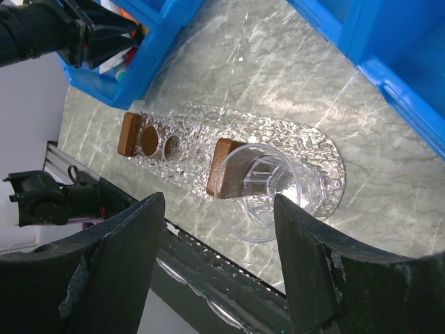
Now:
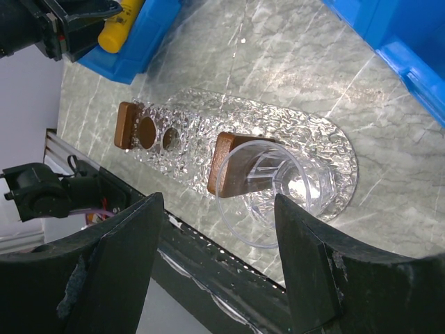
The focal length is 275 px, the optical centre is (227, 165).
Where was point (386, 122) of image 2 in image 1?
[369, 131]
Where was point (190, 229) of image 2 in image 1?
[187, 235]
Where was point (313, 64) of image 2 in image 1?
[304, 80]
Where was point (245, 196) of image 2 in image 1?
[241, 200]
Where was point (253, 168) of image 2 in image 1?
[249, 172]
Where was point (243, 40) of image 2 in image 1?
[241, 59]
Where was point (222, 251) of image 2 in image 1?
[218, 256]
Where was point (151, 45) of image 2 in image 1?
[155, 62]
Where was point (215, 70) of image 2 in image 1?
[214, 85]
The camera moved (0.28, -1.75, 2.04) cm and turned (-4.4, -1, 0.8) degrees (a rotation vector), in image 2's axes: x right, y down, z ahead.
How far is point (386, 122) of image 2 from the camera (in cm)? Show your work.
Same point in image 1: (369, 131)
Lens distortion: small
Corrected for the turn = (369, 131) rotated by (4.4, 1, -0.8) degrees = (376, 107)
Disparity in y = 107 − 122 = -15 px
Pixels from centre = 107 − 165 = -58 px
Depth = (focal length × move down − pixels from centre × move ahead) / disparity = (275 × (-1.75) − (-58) × 2.04) / (-15) = (-481.25 − (-118.32)) / (-15) = -362.93 / (-15) = 24.2 cm
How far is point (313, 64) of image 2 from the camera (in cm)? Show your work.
Same point in image 1: (304, 80)
Lens distortion: small
Corrected for the turn = (304, 80) rotated by (4.4, 1, -0.8) degrees = (310, 55)
Disparity in y = 55 − 64 = -9 px, too small to triangulate
Depth by eye ≈ 27.6 cm
